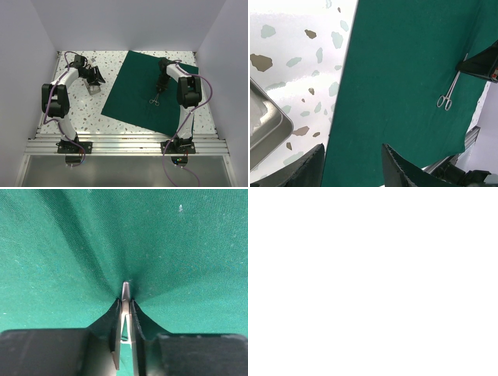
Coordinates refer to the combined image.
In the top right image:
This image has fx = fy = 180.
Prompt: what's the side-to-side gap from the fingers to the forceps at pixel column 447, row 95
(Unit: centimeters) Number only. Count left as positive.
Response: -21.9

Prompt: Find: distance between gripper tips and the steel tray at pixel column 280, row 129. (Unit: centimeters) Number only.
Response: 9.1

